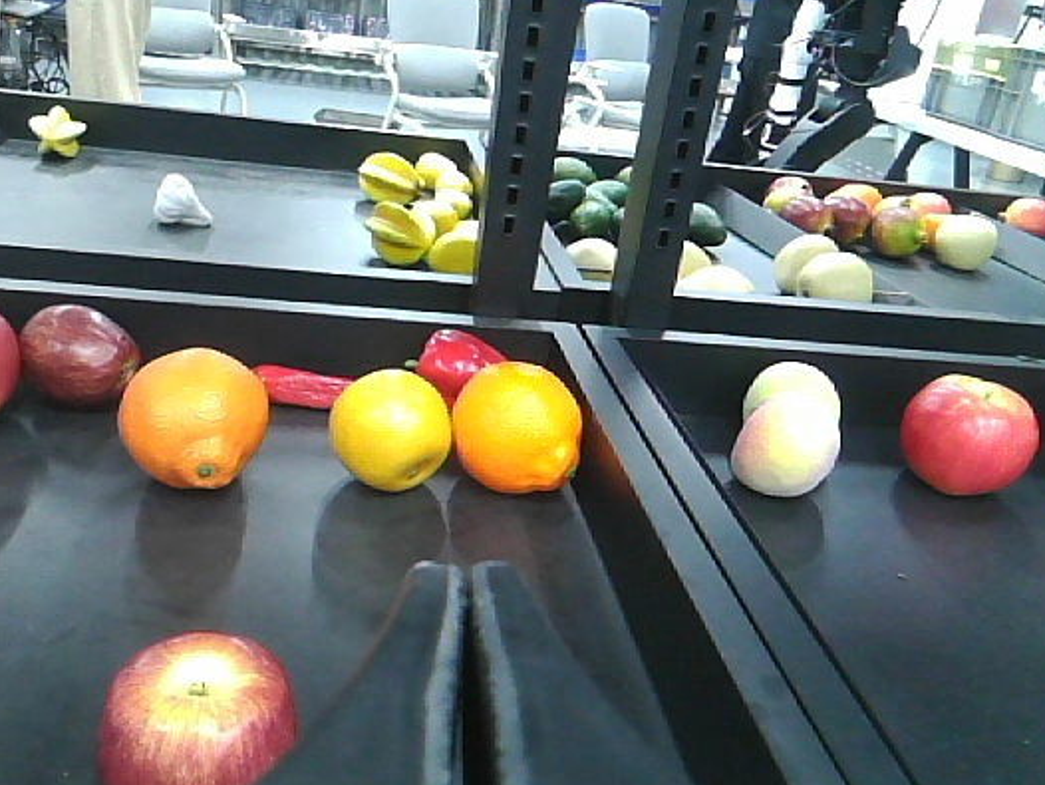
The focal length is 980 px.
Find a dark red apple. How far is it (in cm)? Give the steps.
Pixel: (82, 358)
Edge pixels: (48, 396), (102, 315)
Apparent size = sqrt((102 - 48)**2 + (396 - 315)**2) = 97 px
Actual size ~ 7.1 cm
Depth = focal length * actual size / apparent size = 980 * 7.1 / 97 = 71.7 cm
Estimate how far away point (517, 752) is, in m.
0.077
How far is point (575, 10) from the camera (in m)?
0.760
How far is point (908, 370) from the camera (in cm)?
87.4
